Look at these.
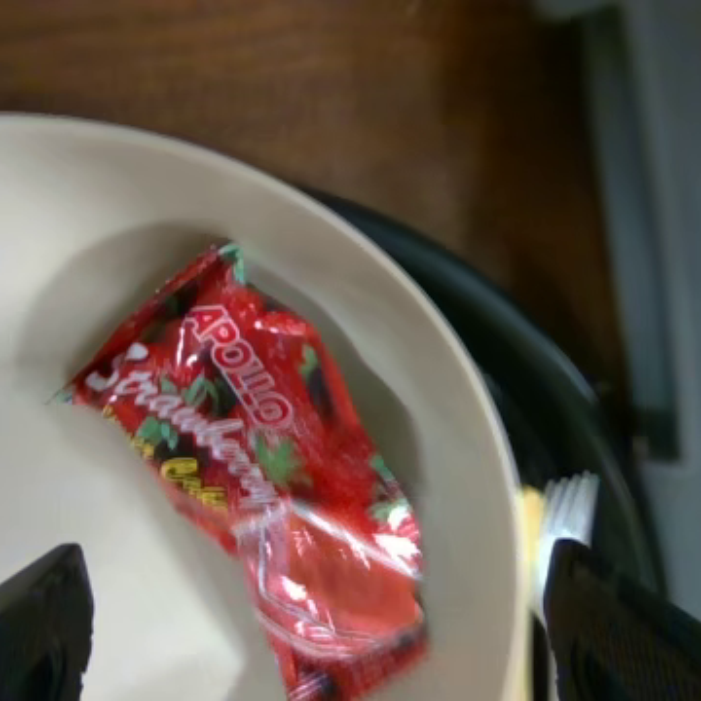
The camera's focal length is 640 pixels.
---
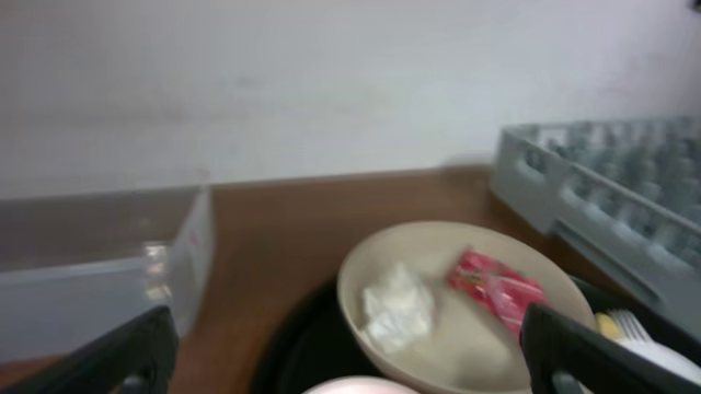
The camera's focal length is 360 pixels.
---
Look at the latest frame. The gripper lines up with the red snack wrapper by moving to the right.
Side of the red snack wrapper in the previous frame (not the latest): left.
